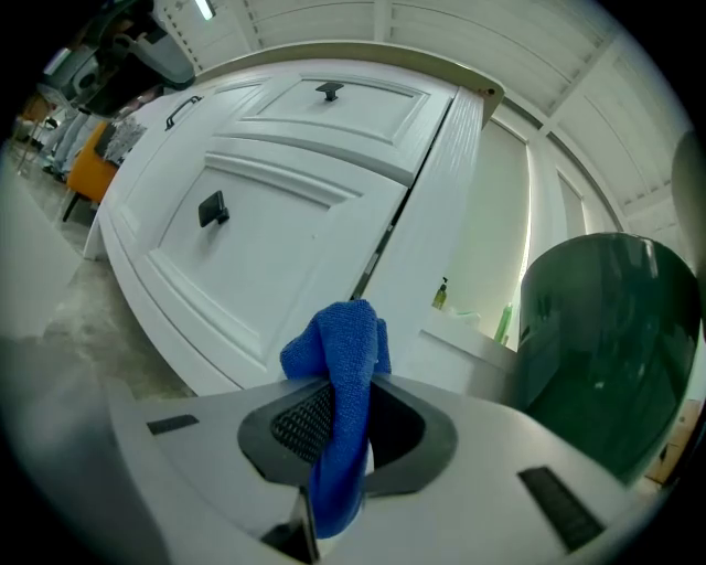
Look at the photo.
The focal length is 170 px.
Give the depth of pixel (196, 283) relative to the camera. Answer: ~129 millimeters
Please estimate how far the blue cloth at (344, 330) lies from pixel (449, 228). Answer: ~115 millimeters
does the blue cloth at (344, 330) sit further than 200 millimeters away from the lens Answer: no
